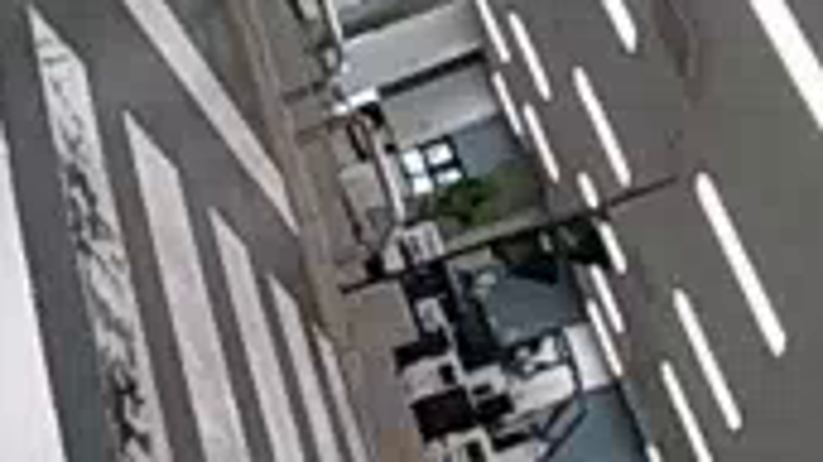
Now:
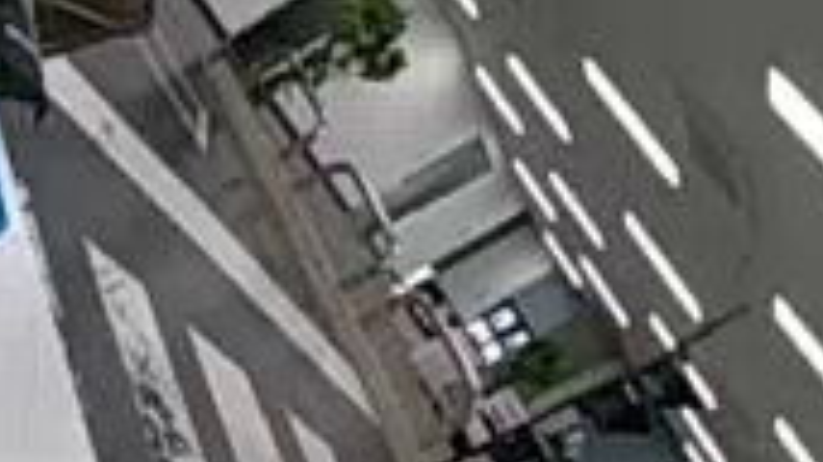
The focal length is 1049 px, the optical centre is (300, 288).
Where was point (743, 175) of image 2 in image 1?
[697, 49]
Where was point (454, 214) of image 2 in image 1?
[411, 40]
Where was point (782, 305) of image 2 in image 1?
[705, 183]
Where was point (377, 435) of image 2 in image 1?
[296, 248]
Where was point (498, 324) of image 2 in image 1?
[432, 158]
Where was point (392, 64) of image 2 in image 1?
out of view
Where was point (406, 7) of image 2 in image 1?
out of view
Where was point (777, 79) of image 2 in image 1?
out of view
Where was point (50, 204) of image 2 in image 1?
out of view
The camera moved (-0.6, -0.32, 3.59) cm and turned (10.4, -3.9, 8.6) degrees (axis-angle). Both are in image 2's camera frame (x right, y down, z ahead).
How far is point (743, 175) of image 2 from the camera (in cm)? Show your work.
In image 1: (697, 49)
Lens distortion: small
With the camera's turn undone = (697, 49) rotated by (-10.4, 3.9, -8.6) degrees = (741, 178)
Disparity in y = 178 - 175 = 3 px, too small to triangulate
Depth by eye: about 585.1 cm
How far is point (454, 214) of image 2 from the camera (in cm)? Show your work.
In image 1: (411, 40)
Lens distortion: small
With the camera's turn undone = (411, 40) rotated by (-10.4, 3.9, -8.6) degrees = (456, 214)
Disparity in x = 456 - 454 = 2 px, too small to triangulate
Depth by eye: about 853.7 cm
